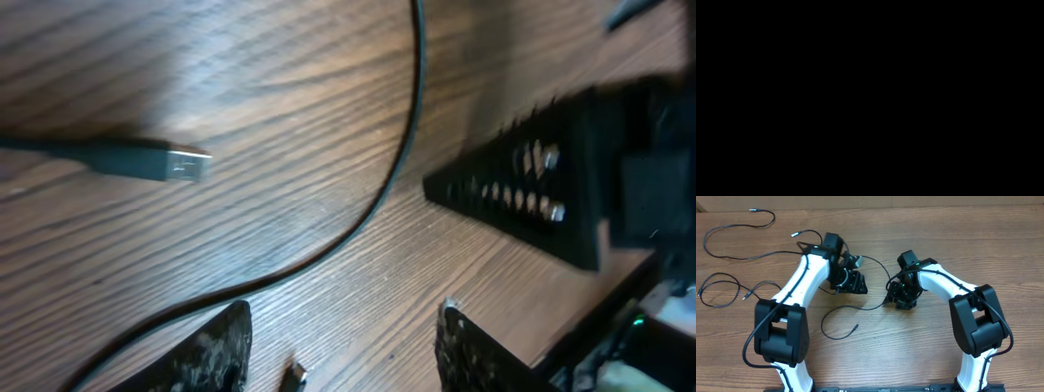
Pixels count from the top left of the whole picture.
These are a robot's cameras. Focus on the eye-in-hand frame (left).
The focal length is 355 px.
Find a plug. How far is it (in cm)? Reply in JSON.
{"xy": [164, 162], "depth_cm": 13.2}
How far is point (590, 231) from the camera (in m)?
0.12
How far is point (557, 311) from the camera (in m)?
0.36
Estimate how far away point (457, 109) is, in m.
0.20
